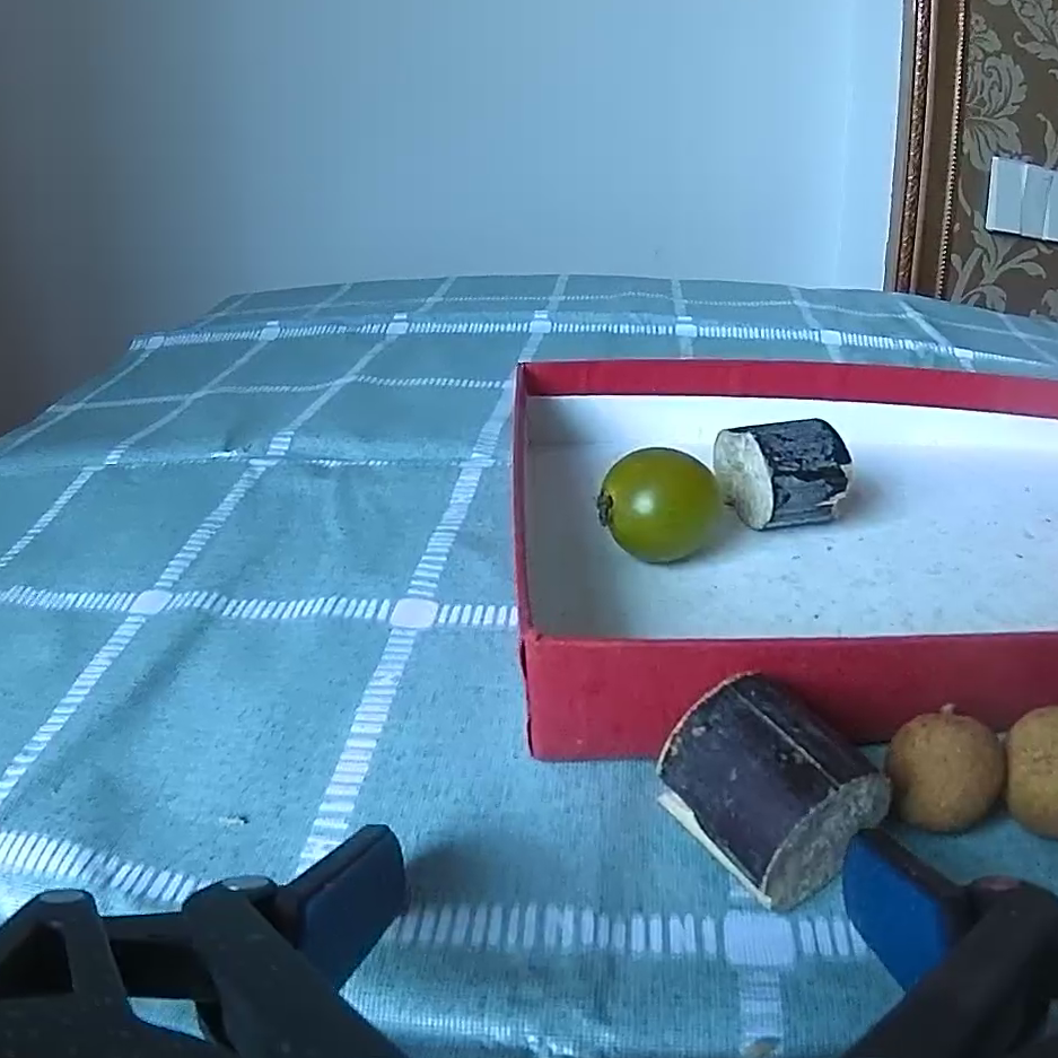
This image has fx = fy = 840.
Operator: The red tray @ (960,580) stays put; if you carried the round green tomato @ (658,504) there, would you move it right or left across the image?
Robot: right
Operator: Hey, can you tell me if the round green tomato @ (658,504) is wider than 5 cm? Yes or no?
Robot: no
